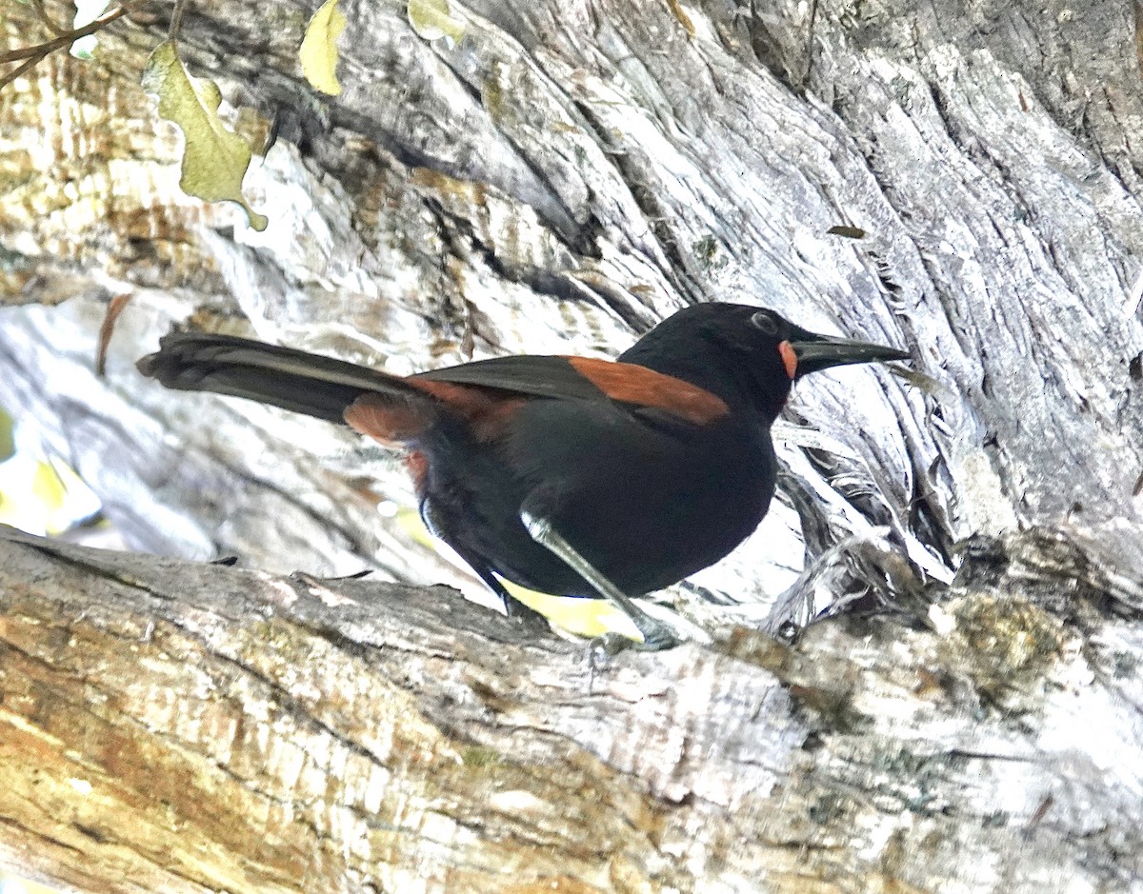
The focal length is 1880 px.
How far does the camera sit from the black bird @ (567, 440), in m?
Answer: 0.594 m.
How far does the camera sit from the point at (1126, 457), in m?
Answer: 0.568 m.
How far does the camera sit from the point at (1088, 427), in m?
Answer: 0.582 m.
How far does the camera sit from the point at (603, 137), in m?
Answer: 0.701 m.
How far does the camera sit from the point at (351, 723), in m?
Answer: 0.513 m.
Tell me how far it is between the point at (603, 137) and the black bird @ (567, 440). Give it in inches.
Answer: 6.1 in.
